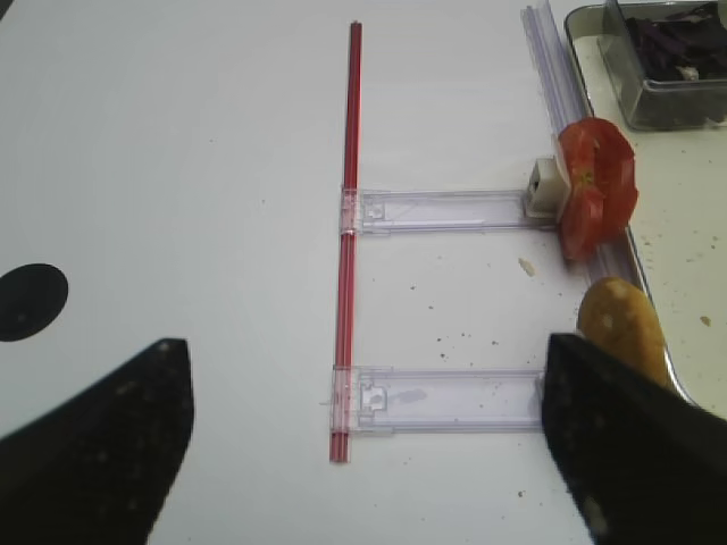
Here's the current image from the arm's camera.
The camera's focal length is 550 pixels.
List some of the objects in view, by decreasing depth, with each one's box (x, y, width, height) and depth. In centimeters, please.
- purple cabbage: [626, 2, 101, 80]; 43.4 cm
- clear plastic bracket: [341, 190, 214, 45]; 40.9 cm
- black round disc: [0, 263, 68, 79]; 38.6 cm
- red tomato: [559, 117, 79, 143]; 35.1 cm
- clear plastic bracket: [331, 367, 211, 68]; 33.2 cm
- red rod: [329, 22, 33, 441]; 31.6 cm
- yellow potato: [577, 278, 98, 113]; 26.8 cm

